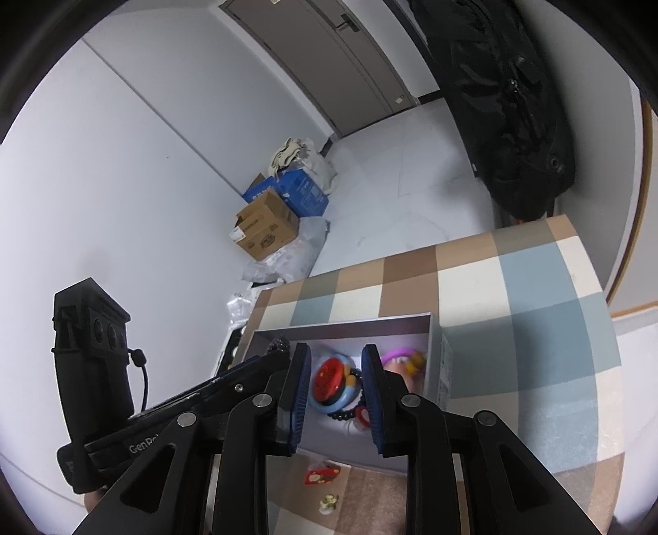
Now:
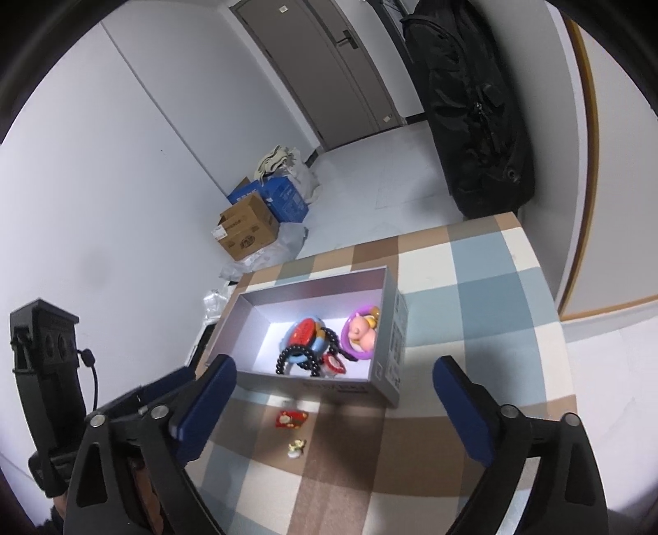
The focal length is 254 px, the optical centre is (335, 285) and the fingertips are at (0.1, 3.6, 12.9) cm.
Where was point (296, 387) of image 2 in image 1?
[326, 442]
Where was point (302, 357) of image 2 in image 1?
[331, 407]
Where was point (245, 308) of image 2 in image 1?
[263, 344]
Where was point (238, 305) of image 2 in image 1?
[255, 342]
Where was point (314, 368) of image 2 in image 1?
[345, 421]
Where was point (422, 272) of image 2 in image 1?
[469, 297]
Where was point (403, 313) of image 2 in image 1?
[448, 360]
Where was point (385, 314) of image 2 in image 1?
[432, 370]
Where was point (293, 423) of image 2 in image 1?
[323, 479]
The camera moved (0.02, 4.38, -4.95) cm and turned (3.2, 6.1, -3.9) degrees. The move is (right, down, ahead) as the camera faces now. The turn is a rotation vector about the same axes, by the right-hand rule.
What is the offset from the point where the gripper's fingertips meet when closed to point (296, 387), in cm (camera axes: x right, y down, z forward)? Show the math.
Same point in image 1: (326, 442)
Lens distortion: too large to triangulate
Estimated depth ≈ 18.8 cm
Right of the camera ≈ -3.1 cm
Down from the camera ≈ 8.0 cm
From the fingertips = (right, down, depth) − fingertips = (-3.1, 8.0, 18.8) − (0.1, 3.6, 12.9) = (-3.2, 4.4, 5.9) cm
Would the fingertips close on that exact spot? no
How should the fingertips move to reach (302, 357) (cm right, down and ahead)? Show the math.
Same point in image 1: (331, 407)
Lens distortion: too large to triangulate
Estimated depth ≈ 24.0 cm
Right of the camera ≈ -3.3 cm
Down from the camera ≈ 7.0 cm
From the fingertips = (right, down, depth) − fingertips = (-3.3, 7.0, 24.0) − (0.1, 3.6, 12.9) = (-3.4, 3.4, 11.1) cm
Would the fingertips close on that exact spot? no
